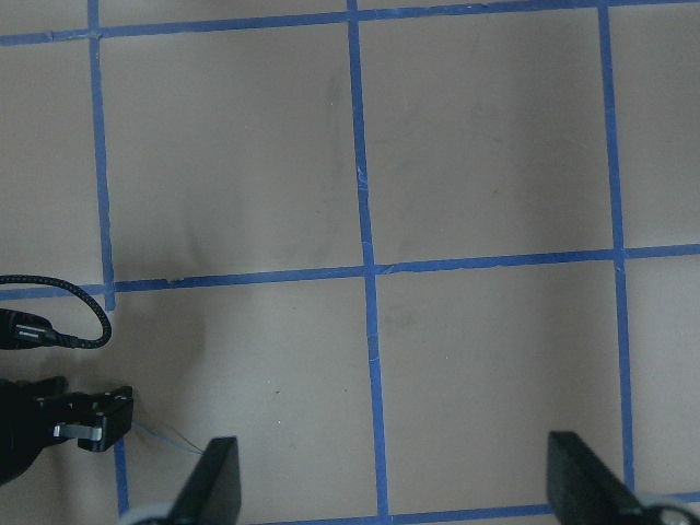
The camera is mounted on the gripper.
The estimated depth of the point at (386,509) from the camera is 0.489 m.
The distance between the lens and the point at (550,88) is 0.483 m.
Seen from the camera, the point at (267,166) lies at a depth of 0.482 m.
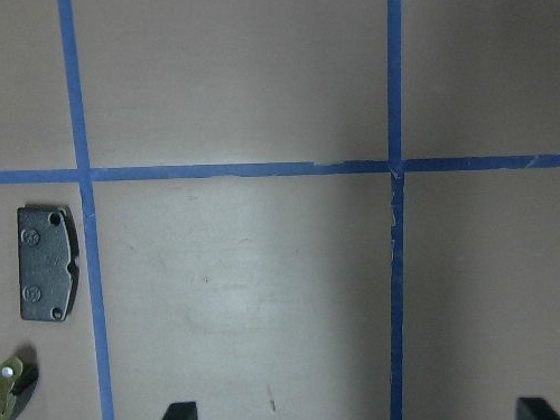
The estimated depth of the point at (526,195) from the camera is 0.393 m.
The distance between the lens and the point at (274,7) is 0.383 m.
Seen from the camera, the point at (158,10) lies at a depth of 0.389 m.
